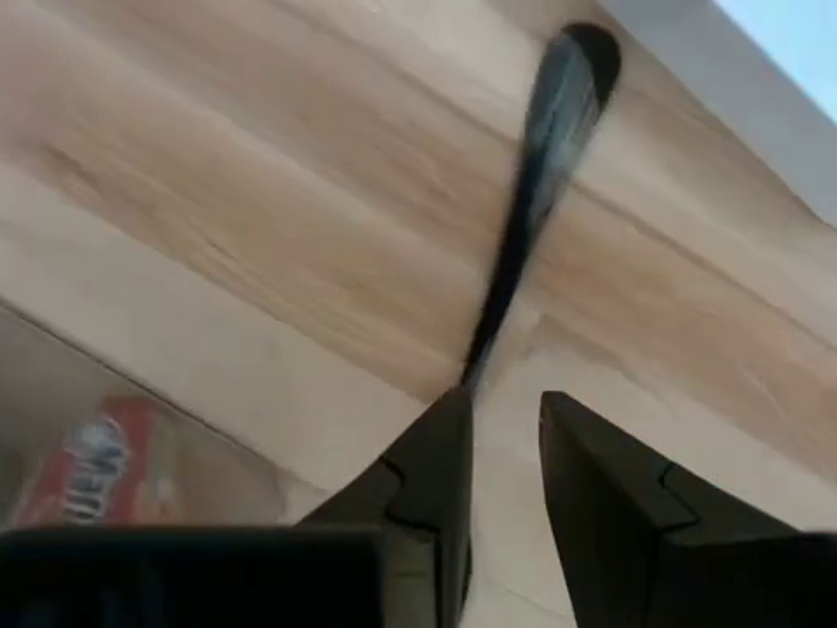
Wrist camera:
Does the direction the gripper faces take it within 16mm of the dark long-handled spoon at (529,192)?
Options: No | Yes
No

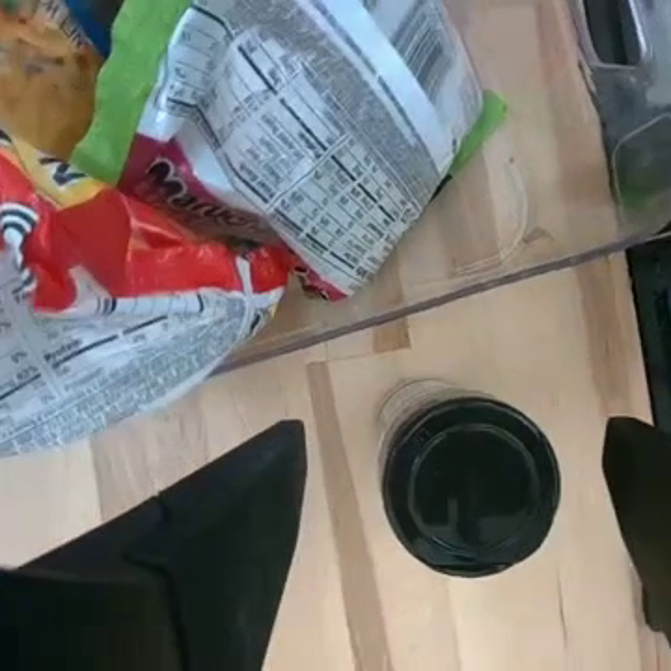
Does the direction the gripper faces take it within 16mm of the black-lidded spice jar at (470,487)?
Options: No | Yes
No

